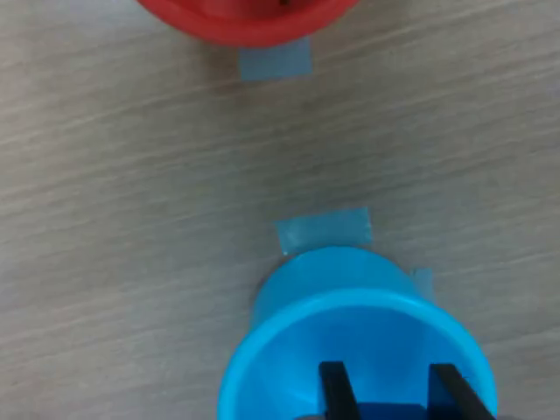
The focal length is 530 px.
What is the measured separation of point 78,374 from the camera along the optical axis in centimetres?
27.4

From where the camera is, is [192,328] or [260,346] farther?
[192,328]

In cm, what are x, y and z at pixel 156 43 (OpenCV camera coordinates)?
(-5.3, -7.2, 23.2)

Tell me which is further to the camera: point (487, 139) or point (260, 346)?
point (487, 139)

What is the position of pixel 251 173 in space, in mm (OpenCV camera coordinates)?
(-13, -18, 246)

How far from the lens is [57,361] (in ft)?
0.893

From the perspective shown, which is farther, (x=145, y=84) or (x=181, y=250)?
(x=181, y=250)

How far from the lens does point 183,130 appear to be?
24.1 centimetres

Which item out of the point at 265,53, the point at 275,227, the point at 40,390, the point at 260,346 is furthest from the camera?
the point at 40,390

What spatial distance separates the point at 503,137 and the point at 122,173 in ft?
0.567

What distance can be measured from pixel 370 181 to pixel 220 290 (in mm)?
90

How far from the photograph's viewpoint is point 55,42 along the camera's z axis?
0.232 meters

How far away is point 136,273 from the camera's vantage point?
0.851 feet

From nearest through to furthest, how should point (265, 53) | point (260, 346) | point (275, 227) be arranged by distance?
point (260, 346), point (265, 53), point (275, 227)

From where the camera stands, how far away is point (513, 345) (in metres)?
0.268

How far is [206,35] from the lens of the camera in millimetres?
161

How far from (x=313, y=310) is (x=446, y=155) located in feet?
0.350

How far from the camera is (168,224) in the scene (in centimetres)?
25.3

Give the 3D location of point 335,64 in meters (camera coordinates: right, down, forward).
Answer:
(0.024, -0.064, 0.233)

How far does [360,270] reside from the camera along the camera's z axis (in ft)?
0.694

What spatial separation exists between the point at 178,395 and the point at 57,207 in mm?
112

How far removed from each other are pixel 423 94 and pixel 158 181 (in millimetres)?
126

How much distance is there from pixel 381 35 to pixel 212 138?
8.6cm
